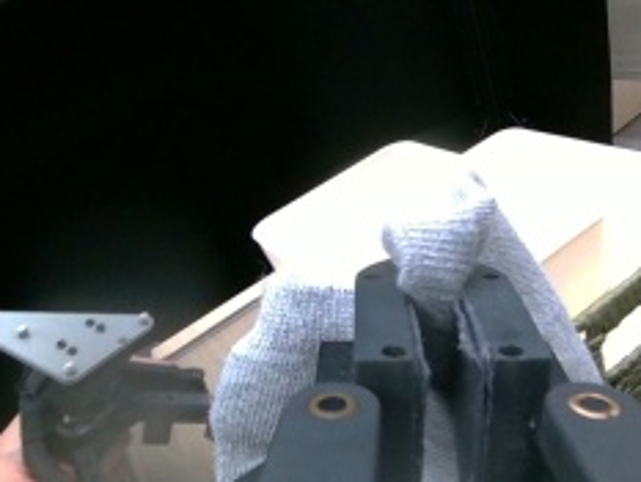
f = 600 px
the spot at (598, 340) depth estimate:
0.28 m
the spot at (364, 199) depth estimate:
0.64 m
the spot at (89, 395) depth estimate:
0.35 m
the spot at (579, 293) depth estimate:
0.42 m
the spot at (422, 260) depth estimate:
0.09 m
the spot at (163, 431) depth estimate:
0.39 m
